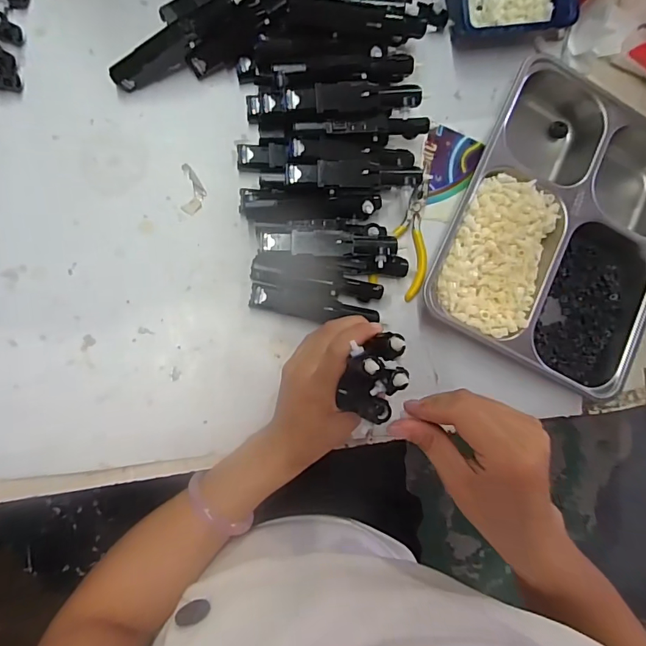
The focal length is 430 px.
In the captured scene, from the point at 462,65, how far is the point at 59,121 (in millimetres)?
384

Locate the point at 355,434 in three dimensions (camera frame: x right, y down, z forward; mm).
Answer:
(23, 79, 313)

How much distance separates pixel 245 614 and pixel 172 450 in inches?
6.52

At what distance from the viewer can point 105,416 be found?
1.201 ft

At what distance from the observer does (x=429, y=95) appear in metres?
0.419

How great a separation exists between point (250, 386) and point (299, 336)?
6.3 centimetres

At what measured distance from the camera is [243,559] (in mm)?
319

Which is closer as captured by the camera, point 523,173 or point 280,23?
point 280,23

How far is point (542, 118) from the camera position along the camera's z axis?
1.459 ft

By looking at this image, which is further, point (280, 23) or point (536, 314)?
point (536, 314)

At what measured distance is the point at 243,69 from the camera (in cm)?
37.8

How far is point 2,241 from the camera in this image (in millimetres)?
355

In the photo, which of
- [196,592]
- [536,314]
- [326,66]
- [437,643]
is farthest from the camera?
[536,314]

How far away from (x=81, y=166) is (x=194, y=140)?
0.327 feet

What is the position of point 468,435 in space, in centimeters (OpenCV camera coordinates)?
(8.2, 6.3, 24.8)

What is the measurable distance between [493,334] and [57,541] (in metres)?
0.921

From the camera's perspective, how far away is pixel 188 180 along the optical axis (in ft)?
1.253

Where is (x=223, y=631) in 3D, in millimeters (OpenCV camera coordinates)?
(-54, 167, 241)

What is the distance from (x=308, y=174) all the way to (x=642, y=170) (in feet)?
1.194

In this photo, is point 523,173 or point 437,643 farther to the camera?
point 523,173

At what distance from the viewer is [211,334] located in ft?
1.271

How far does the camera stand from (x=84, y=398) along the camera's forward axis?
1.193 ft

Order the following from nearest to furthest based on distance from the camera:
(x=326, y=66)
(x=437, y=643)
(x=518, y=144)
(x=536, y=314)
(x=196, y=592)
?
1. (x=437, y=643)
2. (x=196, y=592)
3. (x=326, y=66)
4. (x=536, y=314)
5. (x=518, y=144)
